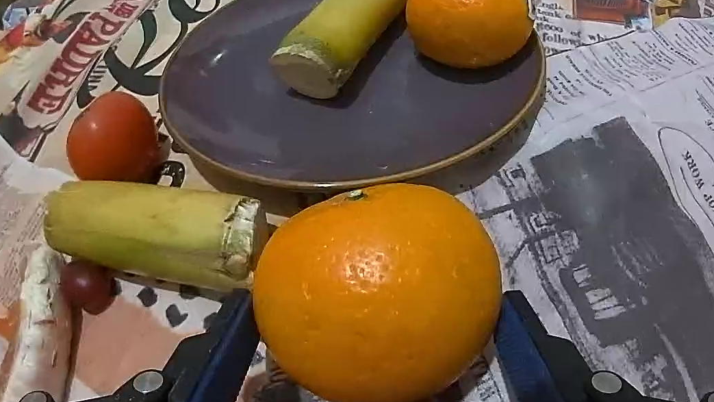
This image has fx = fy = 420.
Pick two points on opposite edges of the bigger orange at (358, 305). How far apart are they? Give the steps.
Physical size: about 6.2 cm
Opposite edges: (264, 340), (497, 255)
Apparent size = sqrt((497 - 264)^2 + (340 - 255)^2) = 248 px
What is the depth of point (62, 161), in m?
0.210
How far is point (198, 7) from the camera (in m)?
0.294
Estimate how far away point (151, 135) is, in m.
0.183
